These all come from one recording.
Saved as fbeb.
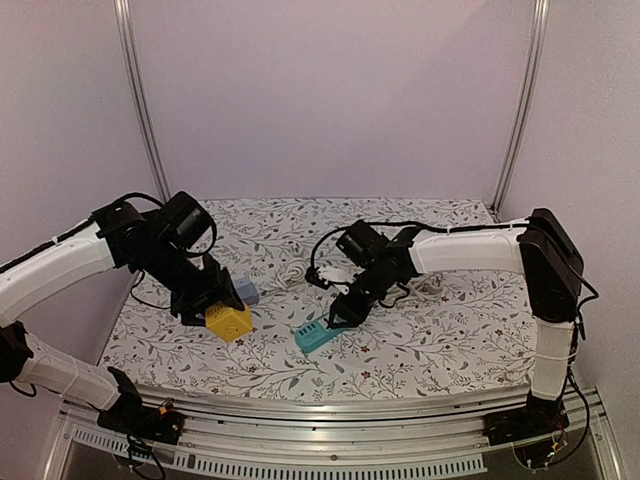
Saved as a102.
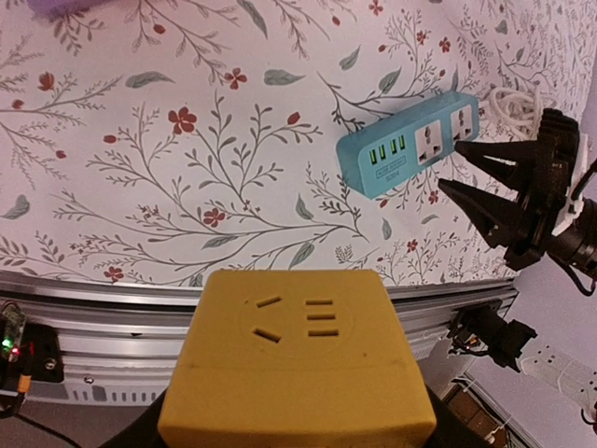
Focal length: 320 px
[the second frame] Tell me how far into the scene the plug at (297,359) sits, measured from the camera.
2.6 inches.
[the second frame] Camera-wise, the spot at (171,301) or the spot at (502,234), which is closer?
The spot at (502,234).
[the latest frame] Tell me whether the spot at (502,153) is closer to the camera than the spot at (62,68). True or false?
False.
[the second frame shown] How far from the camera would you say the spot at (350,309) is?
3.3 inches.
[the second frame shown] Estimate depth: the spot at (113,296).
8.9 inches.
